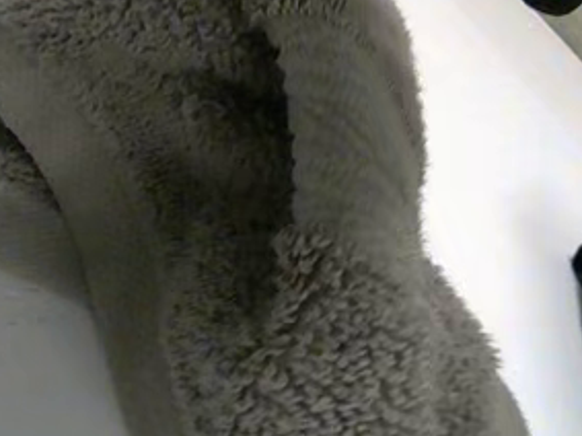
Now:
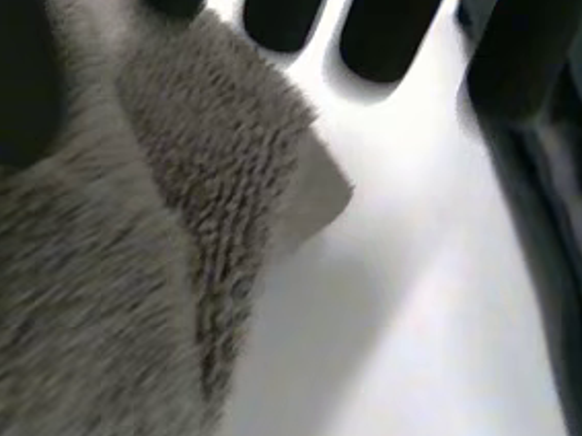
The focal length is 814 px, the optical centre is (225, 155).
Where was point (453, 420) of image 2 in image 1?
out of view
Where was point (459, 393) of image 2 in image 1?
out of view
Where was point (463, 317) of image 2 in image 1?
out of view
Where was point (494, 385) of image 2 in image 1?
out of view
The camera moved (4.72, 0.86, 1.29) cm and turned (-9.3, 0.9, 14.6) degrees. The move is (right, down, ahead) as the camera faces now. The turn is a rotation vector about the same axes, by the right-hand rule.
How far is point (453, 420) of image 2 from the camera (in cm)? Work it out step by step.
In image 1: out of view, so can't triangulate
Estimated depth ~ 19.2 cm
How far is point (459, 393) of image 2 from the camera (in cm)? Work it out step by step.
In image 1: out of view, so can't triangulate
Estimated depth ~ 19.8 cm
